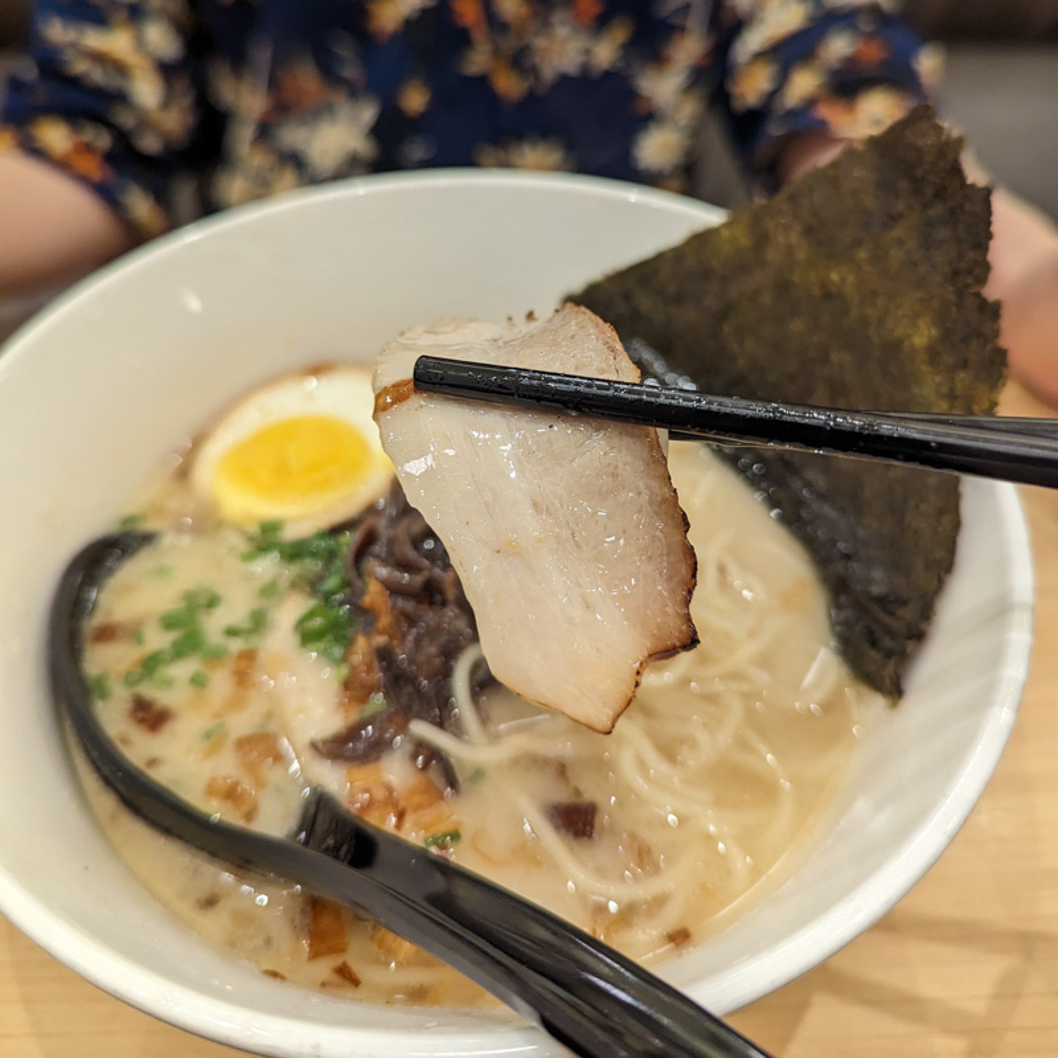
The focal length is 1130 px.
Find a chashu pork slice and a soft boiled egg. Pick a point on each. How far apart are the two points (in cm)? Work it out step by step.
Chashu pork slice: at (545, 512), depth ≈ 17.8 cm
Soft boiled egg: at (296, 454), depth ≈ 27.1 cm
Offset in the image plane ≈ 6.0 cm
Depth offset = 27.1 - 17.8 = 9.3 cm
Straight-line distance = √(offset in the image plane² + depth offset²) = √(6.0² + 9.3²) = 11.1 cm
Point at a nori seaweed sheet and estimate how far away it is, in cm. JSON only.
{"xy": [843, 345], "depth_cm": 21.9}
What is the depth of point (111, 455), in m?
0.26
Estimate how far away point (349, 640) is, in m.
0.23
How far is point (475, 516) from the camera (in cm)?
17.9
